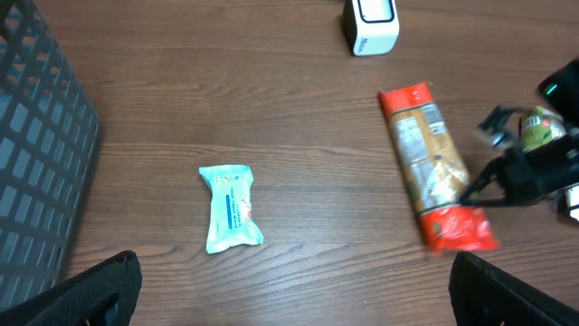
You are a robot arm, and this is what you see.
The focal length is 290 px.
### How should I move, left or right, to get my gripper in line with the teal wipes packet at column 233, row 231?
left

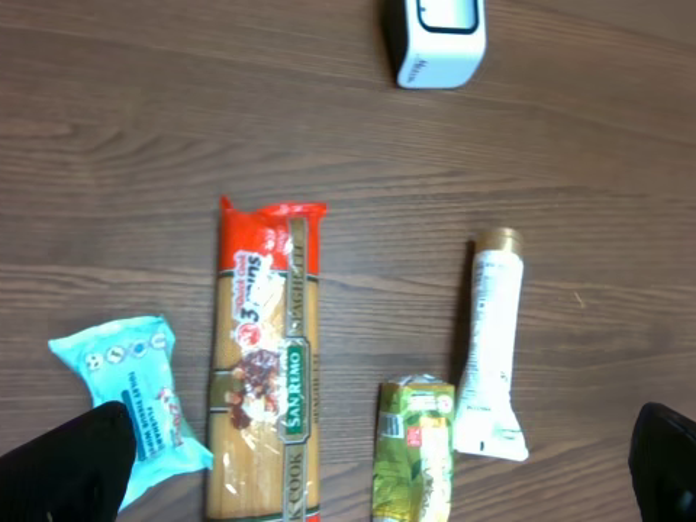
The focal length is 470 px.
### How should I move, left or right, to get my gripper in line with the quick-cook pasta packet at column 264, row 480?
left

